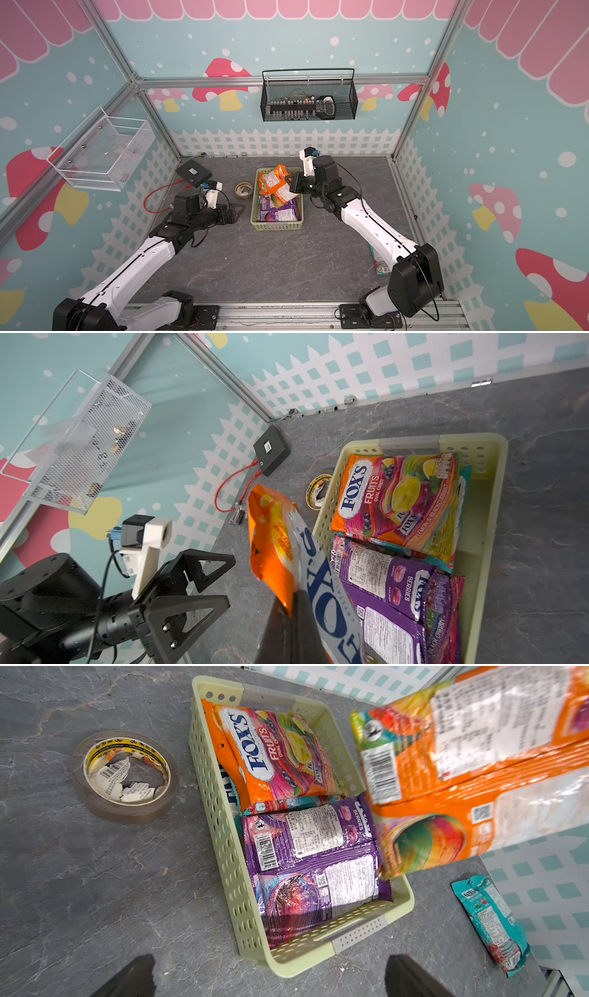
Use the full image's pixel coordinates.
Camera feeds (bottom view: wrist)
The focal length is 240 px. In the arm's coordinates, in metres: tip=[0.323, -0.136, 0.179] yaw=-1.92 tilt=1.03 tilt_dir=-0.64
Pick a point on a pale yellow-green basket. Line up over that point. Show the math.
Pale yellow-green basket: pixel (292, 967)
Where the gripper would land: (189, 973)
Gap right in the image ~ 0.064 m
Gap up in the image ~ 0.003 m
Image right, in the arm's axes = (cos(yaw), sin(yaw)) = (cos(-1.92), sin(-1.92)) = (-0.342, -0.940)
Image up, in the arm's axes = (-sin(yaw), cos(yaw)) = (0.940, -0.342)
Move = gap right * image right + gap up * image up = 0.064 * (-0.342, -0.940) + 0.003 * (0.940, -0.342) = (-0.019, -0.061) m
Goal = tip + move = (0.323, -0.136) + (-0.019, -0.061) = (0.304, -0.197) m
Length of the move = sqrt((-0.019)**2 + (-0.061)**2) = 0.064 m
Lined up to begin with (within 0.02 m)? 0.064 >= 0.02, so no
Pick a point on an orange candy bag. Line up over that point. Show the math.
Orange candy bag: pixel (479, 767)
Where the gripper would land: (189, 973)
Gap right in the image ~ 0.123 m
Gap up in the image ~ 0.104 m
Image right, in the arm's axes = (cos(yaw), sin(yaw)) = (cos(-1.92), sin(-1.92)) = (-0.342, -0.940)
Image up, in the arm's axes = (-sin(yaw), cos(yaw)) = (0.940, -0.342)
Move = gap right * image right + gap up * image up = 0.123 * (-0.342, -0.940) + 0.104 * (0.940, -0.342) = (0.056, -0.151) m
Goal = tip + move = (0.323, -0.136) + (0.056, -0.151) = (0.379, -0.287) m
Length of the move = sqrt(0.056**2 + (-0.151)**2) = 0.161 m
Lined up to begin with (within 0.02 m)? 0.161 >= 0.02, so no
